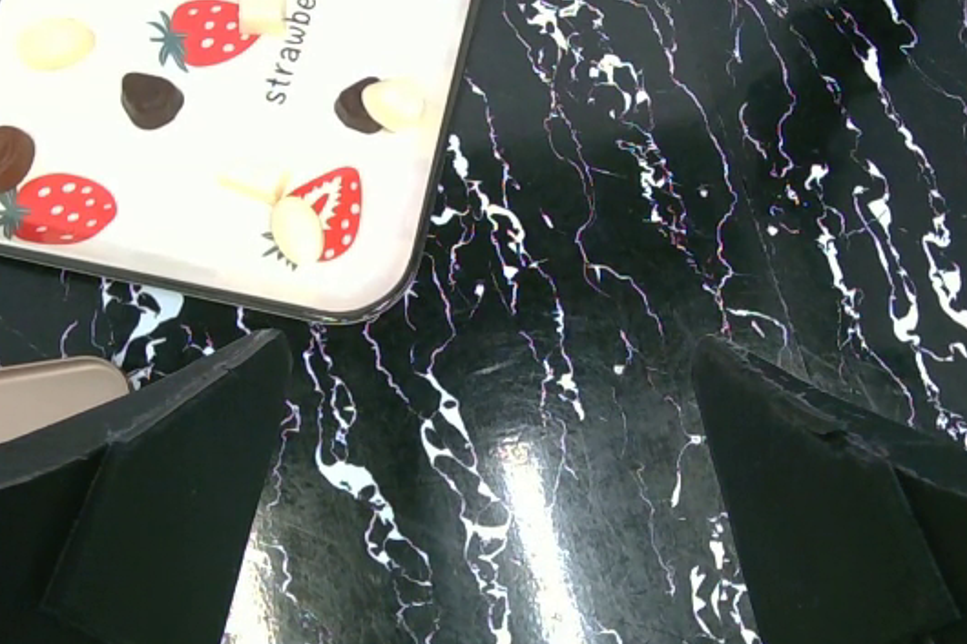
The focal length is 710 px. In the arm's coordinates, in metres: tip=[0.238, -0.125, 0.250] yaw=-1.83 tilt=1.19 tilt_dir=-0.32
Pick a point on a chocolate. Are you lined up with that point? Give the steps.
Chocolate: at (0, 159)
Spot straight below the gripper: (425, 443)
Error right in the image ≈ -0.230 m
Error up in the image ≈ 0.139 m
Image right, in the arm's axes = (cos(yaw), sin(yaw)) = (cos(-1.83), sin(-1.83)) = (-0.256, -0.967)
Image up, in the arm's axes = (-sin(yaw), cos(yaw)) = (0.967, -0.256)
Move = error right × image right + error up × image up = -0.230 × (-0.256, -0.967) + 0.139 × (0.967, -0.256) = (0.193, 0.187) m
Goal = tip + move = (0.238, -0.125) + (0.193, 0.187) = (0.431, 0.062) m
Length of the move = √(0.193² + 0.187²) = 0.269 m
Lined up (within 0.02 m)? 0.269 ≥ 0.02, so no
